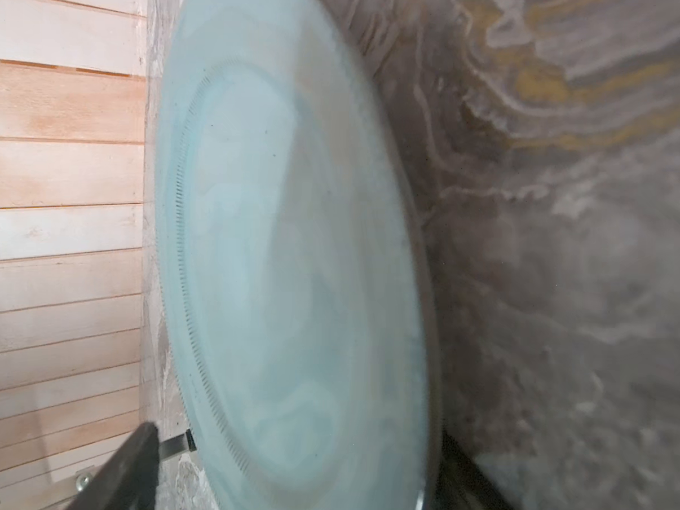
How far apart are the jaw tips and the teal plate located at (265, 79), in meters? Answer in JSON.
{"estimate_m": 0.099}

